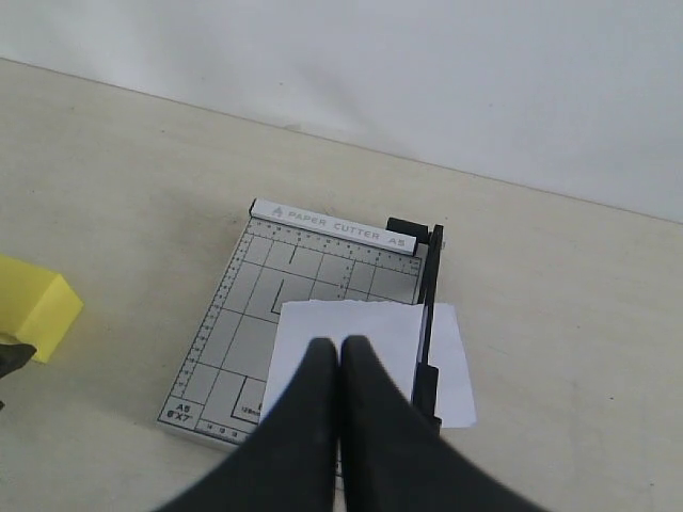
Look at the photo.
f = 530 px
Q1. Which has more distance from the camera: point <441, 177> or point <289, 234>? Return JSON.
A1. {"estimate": "point <441, 177>"}

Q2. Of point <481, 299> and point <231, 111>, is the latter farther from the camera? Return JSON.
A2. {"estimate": true}

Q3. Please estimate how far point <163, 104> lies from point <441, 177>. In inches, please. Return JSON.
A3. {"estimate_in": 13.9}

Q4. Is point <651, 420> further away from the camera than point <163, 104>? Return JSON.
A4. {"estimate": false}

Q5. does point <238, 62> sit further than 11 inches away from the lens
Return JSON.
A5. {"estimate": true}

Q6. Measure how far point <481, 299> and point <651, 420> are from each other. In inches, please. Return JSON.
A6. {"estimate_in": 6.7}

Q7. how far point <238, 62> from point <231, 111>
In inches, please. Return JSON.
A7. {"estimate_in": 3.2}

